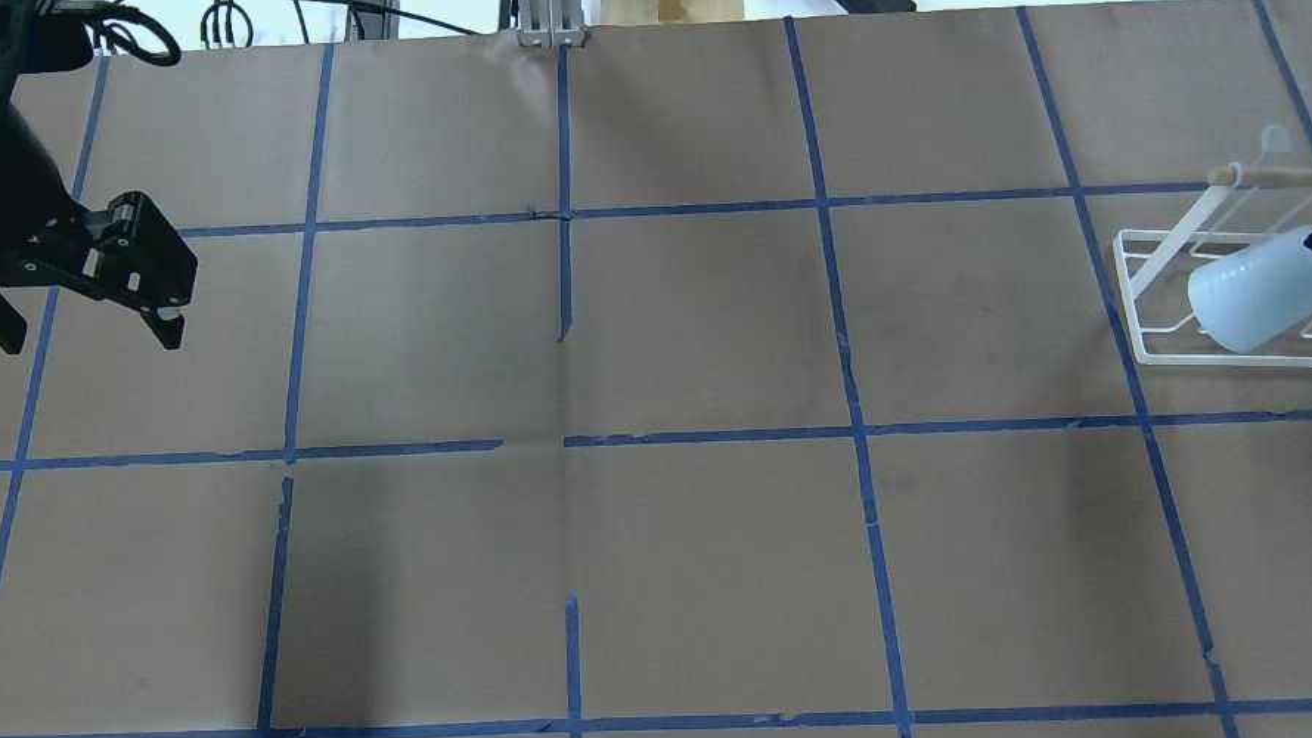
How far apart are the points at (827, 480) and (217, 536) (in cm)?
51.3
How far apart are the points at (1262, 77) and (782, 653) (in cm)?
75.1
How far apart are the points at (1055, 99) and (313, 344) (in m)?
0.749
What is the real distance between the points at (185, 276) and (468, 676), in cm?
40.0
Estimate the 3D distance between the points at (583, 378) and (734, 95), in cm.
35.3
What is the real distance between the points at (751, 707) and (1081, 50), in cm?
75.1
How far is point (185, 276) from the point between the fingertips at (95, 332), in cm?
9.0
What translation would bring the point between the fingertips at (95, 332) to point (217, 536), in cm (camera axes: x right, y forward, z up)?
-2.2, 28.7, -13.7
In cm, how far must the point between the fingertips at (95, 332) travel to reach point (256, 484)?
31.9
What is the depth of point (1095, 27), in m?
1.041
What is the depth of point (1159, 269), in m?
0.901
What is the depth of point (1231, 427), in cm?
85.9
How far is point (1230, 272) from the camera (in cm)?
77.2
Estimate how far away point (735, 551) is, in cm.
83.4
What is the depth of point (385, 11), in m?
1.201
